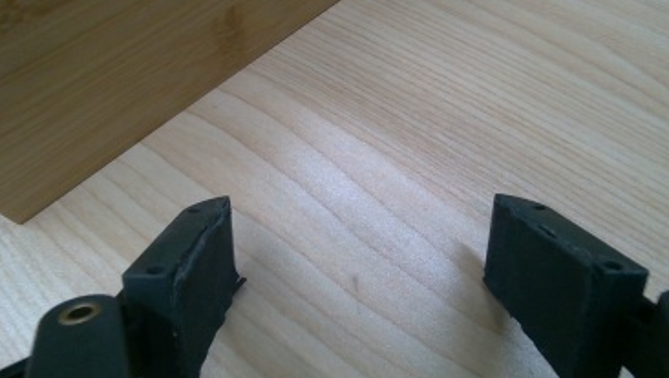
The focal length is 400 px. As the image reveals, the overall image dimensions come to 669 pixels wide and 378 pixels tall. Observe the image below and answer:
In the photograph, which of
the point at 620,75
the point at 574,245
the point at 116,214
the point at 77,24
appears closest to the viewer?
the point at 574,245

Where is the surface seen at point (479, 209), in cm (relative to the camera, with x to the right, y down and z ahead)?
(4.2, 0.6, 11.5)

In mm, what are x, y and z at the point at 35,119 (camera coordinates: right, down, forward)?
(-74, -17, 97)

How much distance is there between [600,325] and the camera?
0.062 metres

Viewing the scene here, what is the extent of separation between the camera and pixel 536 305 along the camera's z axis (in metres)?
0.074

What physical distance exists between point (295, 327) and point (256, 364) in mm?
12

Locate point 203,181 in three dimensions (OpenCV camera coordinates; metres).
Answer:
(-0.039, -0.002, 0.119)

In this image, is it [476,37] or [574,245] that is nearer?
[574,245]

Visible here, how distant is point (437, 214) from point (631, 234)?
5.4 centimetres

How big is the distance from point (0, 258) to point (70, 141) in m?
0.037

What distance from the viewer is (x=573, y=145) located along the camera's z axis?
0.127 meters

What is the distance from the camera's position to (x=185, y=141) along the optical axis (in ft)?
0.415

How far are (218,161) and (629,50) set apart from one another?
0.511ft

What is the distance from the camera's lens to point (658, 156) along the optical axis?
0.126 metres

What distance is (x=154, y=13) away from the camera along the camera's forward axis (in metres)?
0.105

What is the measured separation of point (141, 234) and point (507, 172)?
0.109 metres

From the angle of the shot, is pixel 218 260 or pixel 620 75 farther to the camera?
pixel 620 75

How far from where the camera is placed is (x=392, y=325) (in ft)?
0.322

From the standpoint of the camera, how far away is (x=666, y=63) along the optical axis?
0.147 metres

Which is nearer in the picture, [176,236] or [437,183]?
[176,236]

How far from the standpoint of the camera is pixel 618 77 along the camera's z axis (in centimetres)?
14.3

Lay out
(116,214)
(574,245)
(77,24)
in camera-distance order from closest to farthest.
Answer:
(574,245) < (77,24) < (116,214)
